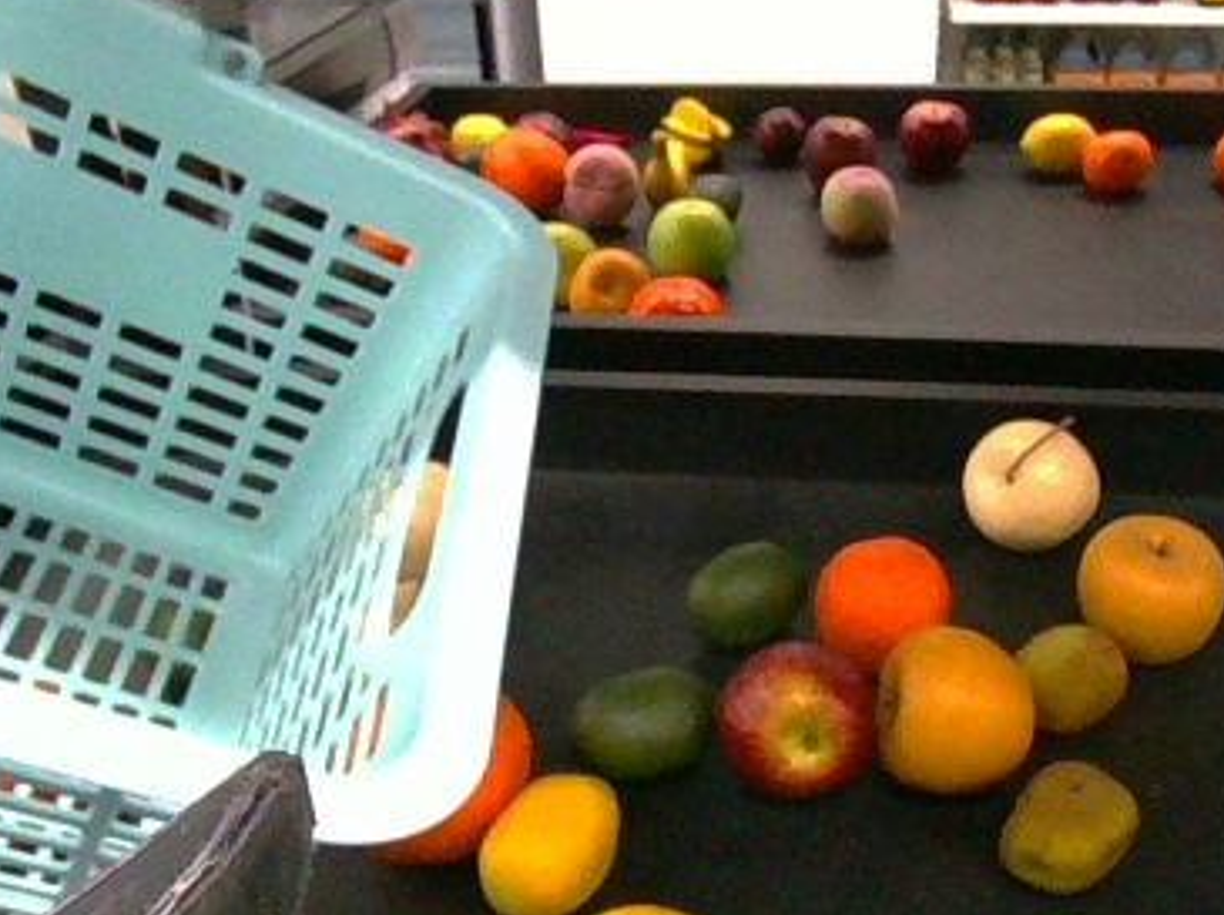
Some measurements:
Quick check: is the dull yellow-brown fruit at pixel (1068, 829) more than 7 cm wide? no
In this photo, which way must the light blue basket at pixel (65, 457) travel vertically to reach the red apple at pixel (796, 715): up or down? down
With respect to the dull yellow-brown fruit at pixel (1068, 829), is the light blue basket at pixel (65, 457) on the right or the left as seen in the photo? left
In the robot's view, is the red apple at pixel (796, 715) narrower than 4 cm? no
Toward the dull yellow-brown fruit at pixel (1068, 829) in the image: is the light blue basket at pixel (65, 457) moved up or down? down
